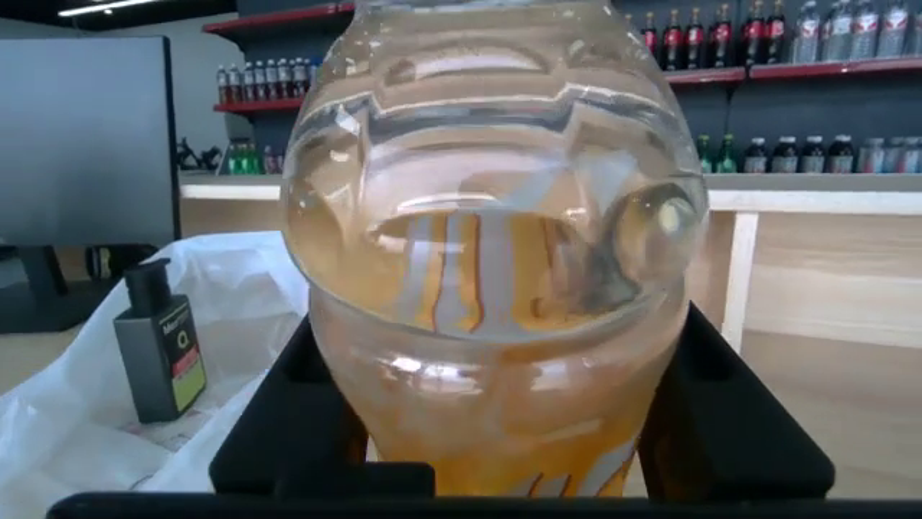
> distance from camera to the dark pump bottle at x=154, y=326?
415 mm.
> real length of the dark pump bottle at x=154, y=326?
143 mm.
